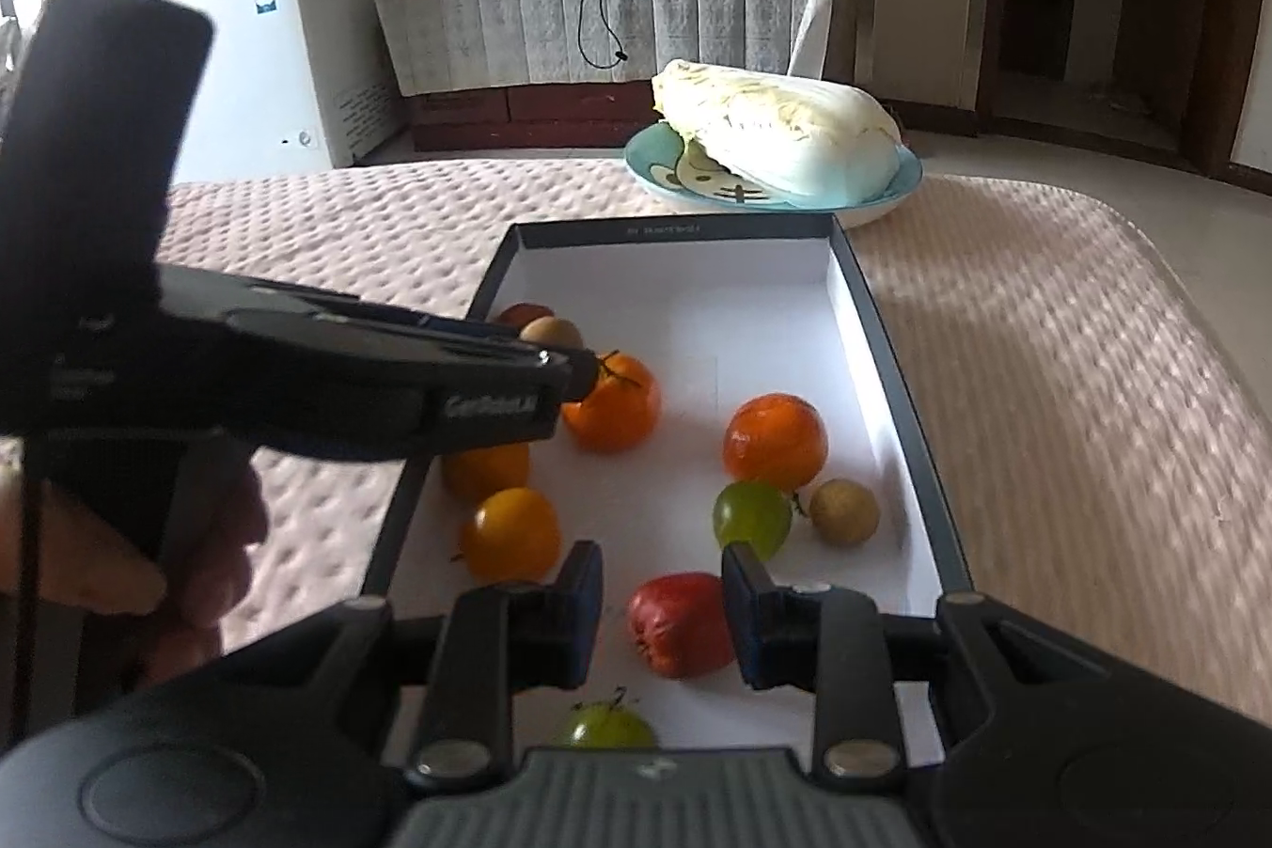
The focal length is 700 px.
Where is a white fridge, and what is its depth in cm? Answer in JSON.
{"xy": [290, 24], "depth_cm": 146.2}
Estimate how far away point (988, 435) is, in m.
0.282
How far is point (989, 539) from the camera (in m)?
0.239
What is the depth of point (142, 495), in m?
0.115
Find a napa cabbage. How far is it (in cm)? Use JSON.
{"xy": [780, 133], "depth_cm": 40.7}
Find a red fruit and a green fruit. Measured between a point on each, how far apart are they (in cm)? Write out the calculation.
Red fruit: at (682, 623), depth ≈ 18.5 cm
Green fruit: at (749, 515), depth ≈ 21.7 cm
Gap in the image plane ≈ 3.3 cm
Depth gap = 21.7 − 18.5 = 3.2 cm
Total distance = √(gap in the image plane² + depth gap²) = √(3.3² + 3.2²) = 4.6 cm
